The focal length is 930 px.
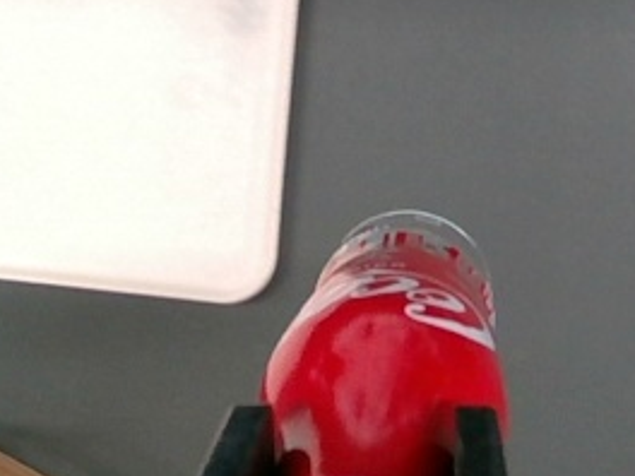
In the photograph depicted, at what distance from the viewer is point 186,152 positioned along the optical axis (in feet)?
2.036

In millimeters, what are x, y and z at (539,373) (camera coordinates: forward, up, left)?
(615, -90, -148)

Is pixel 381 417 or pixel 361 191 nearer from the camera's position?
pixel 381 417

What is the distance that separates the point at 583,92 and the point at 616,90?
2.2cm

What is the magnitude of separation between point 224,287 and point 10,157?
16.7 cm

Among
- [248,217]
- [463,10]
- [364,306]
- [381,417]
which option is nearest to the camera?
[381,417]

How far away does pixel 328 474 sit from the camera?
14.5 centimetres

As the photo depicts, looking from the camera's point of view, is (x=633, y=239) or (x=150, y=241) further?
(x=150, y=241)

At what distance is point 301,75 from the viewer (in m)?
0.602

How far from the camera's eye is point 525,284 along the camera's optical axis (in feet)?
1.991

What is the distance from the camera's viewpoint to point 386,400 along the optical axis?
6.20 inches

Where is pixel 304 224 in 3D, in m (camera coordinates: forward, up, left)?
(0.619, 0.010, 0.008)

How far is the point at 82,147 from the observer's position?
0.629 m

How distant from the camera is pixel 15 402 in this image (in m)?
0.664

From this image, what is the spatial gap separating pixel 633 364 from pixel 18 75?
1.475ft

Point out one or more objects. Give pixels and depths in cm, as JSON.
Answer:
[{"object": "bottle", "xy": [376, 443], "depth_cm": 14.9}]

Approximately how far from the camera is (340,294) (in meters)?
0.193

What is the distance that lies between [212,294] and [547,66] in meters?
0.267
